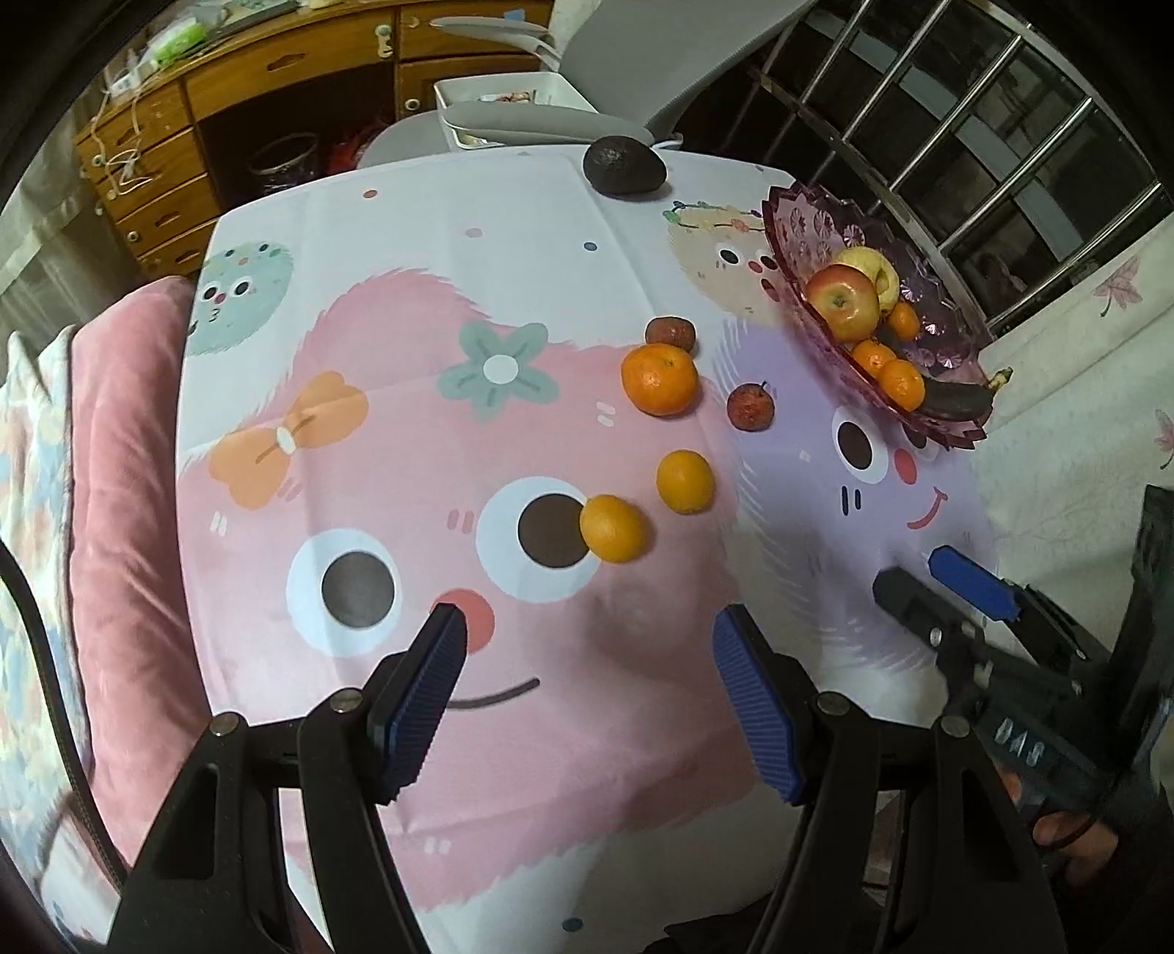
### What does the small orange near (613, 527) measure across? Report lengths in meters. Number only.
0.034

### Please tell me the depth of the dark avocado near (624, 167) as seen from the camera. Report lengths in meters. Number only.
0.302

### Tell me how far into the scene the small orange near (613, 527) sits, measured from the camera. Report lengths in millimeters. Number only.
224

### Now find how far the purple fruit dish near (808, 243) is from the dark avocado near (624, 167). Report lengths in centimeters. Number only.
18.3

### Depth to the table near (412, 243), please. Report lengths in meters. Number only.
0.281

